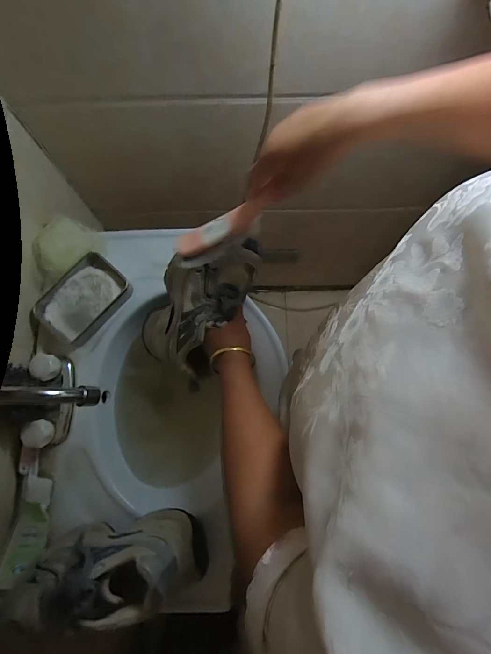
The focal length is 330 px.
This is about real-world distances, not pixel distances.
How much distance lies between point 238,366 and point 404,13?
1.527 ft

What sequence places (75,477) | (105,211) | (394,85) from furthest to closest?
(105,211)
(75,477)
(394,85)

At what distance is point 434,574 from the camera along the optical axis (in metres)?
0.113

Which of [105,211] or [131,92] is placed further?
[105,211]

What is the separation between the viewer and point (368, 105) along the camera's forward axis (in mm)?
279

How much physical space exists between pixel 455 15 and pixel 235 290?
1.389 feet

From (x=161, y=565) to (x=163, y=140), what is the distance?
64.3cm

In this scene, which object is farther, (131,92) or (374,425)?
(131,92)

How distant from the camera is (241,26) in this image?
0.410 meters

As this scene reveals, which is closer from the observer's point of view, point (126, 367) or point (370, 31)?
point (370, 31)

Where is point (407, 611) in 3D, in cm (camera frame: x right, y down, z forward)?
(5.5, 9.6, 11.2)

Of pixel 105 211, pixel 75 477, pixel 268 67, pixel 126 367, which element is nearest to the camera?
pixel 268 67

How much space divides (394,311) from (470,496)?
0.105m

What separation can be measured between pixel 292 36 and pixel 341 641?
0.565 meters

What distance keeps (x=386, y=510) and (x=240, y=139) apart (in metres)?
0.610

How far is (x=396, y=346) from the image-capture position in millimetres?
183

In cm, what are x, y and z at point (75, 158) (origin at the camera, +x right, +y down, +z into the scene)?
(-32.0, -31.7, 62.3)

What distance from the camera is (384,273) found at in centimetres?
22.6

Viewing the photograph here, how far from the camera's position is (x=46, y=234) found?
535 mm

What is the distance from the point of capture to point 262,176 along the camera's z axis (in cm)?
34.5

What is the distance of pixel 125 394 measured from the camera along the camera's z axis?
0.583 m

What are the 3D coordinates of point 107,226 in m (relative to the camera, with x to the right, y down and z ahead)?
(-0.345, -0.252, 0.829)

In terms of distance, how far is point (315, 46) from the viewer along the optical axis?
1.416ft
